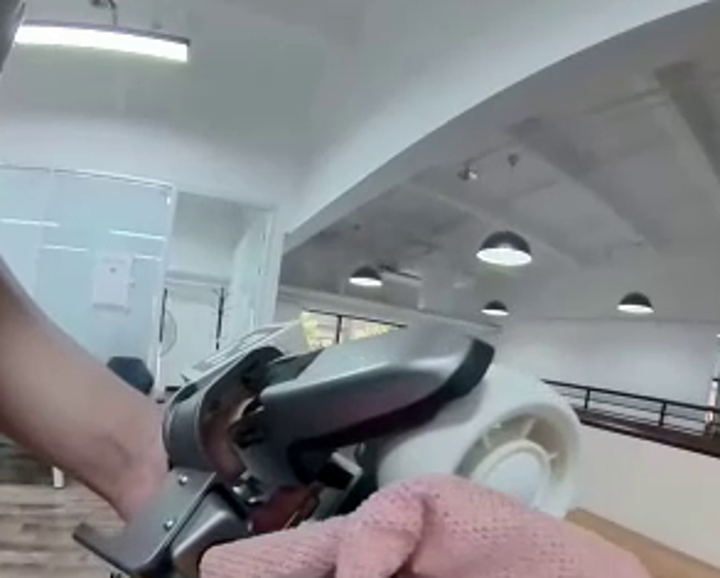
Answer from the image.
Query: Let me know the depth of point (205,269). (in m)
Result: 4.428 m
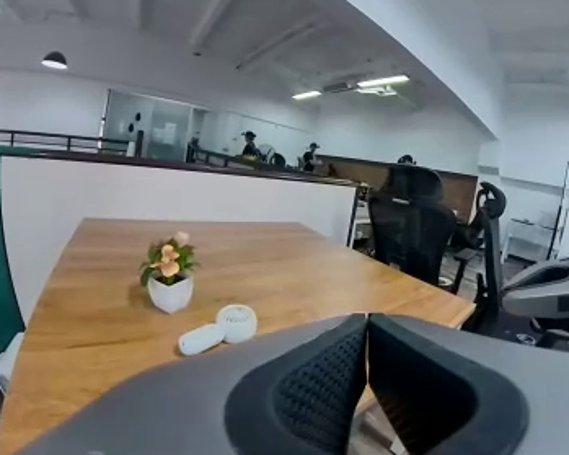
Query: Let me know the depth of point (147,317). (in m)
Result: 0.481 m
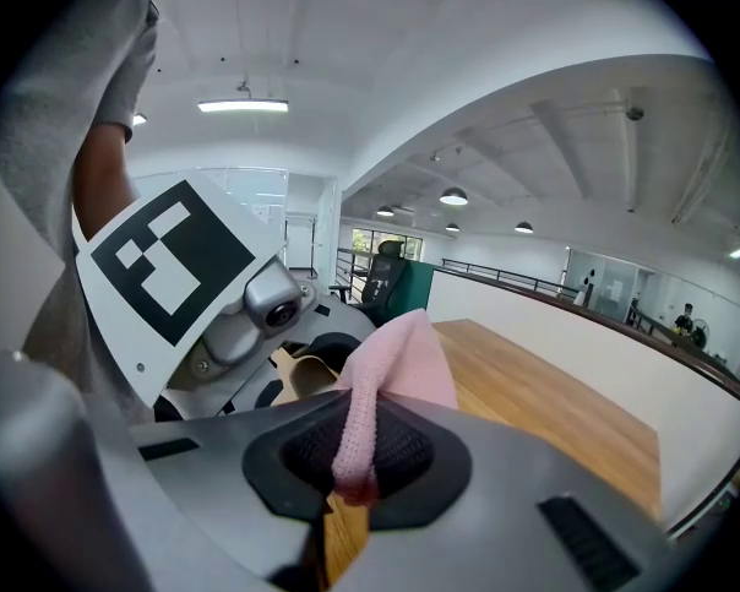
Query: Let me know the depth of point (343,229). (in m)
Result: 5.562 m
